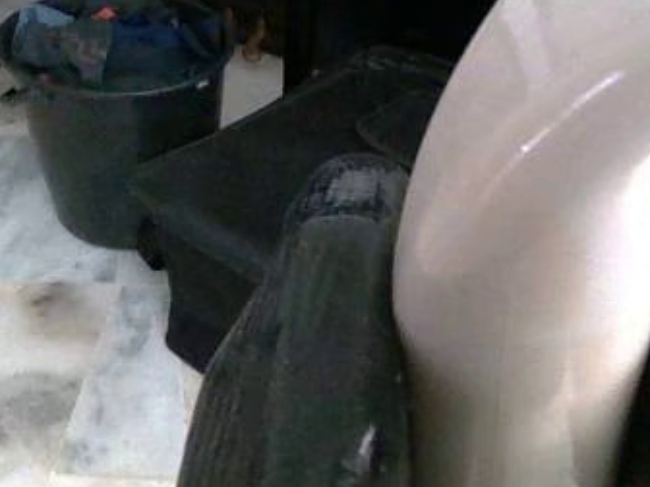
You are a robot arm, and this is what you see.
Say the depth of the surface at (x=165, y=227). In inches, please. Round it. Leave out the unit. 32
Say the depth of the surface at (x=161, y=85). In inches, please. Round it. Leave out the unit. 37
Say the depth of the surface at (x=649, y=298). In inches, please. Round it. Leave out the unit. 2
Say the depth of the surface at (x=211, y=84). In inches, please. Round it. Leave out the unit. 37
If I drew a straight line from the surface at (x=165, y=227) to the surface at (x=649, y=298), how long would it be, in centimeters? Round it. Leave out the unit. 77
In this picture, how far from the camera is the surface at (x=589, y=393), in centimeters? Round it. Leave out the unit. 6
